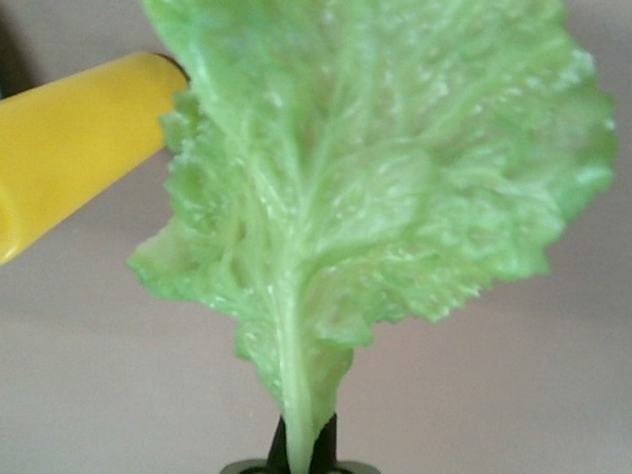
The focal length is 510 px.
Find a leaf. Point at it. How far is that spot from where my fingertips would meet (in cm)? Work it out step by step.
Where the fingertips would meet: at (311, 442), depth: about 16.4 cm
Leaf: at (369, 162), depth: about 11.3 cm
Ahead = object depth - fingertip depth = 11.3 - 16.4 = -5.1 cm
Right of the fingertips: about 1.6 cm
Down from the fingertips: about -8.1 cm
Distance = sqrt(ahead^2 + right^2 + down^2) = sqrt((-5.1)^2 + 1.6^2 + (-8.1)^2) = 9.7 cm
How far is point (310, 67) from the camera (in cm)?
10.7
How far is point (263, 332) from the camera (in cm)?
13.3
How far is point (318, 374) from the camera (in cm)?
13.6
